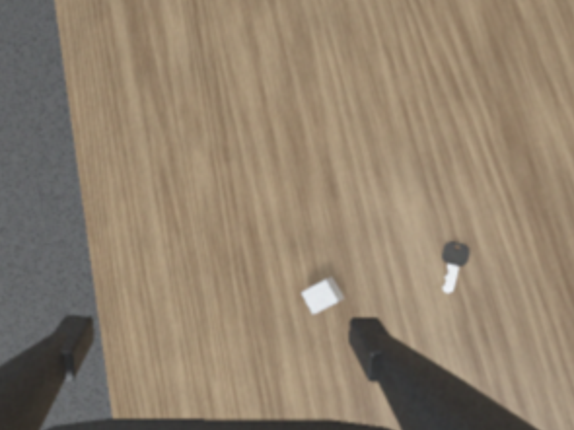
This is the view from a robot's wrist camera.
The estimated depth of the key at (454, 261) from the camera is 36.0 centimeters.
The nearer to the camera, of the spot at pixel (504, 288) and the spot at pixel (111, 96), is the spot at pixel (504, 288).
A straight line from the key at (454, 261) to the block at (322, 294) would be 11.6 centimeters long.
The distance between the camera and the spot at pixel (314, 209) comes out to 41.1 centimeters.
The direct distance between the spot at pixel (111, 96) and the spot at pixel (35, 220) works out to 178.2 centimeters.
